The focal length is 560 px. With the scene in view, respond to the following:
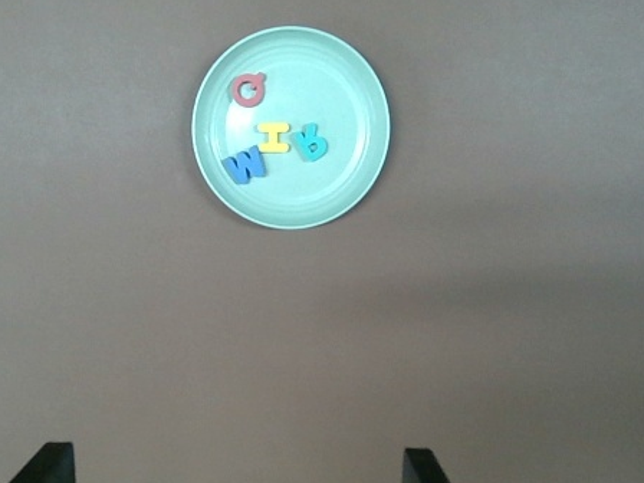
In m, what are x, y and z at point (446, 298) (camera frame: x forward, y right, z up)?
(0.631, 0.137, -0.064)

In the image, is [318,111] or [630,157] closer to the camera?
[318,111]

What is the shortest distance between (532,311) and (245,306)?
1.056ft

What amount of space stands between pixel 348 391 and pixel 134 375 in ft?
0.815

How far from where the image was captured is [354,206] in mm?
606

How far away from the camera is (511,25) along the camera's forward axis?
586 millimetres

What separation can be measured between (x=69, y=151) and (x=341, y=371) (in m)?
0.385

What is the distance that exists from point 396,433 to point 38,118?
533 millimetres

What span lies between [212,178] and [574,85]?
0.385m

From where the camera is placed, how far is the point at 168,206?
592mm

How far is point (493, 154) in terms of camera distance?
1.993 feet

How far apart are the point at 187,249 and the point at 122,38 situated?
0.227 metres

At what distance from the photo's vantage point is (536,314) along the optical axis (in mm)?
642

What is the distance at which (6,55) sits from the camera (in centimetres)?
55.5

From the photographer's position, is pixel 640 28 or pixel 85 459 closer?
pixel 640 28

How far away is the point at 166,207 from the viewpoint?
0.592 m

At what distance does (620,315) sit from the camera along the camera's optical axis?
64.9cm

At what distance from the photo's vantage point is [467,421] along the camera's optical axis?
0.660m

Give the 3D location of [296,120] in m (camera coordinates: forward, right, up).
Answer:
(0.581, -0.027, 0.125)

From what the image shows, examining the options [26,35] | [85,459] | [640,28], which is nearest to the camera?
[26,35]

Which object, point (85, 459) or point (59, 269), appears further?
point (85, 459)

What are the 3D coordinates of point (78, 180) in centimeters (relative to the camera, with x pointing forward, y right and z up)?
(58.1, -26.2, 6.6)

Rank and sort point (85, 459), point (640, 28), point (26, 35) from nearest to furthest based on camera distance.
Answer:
point (26, 35)
point (640, 28)
point (85, 459)
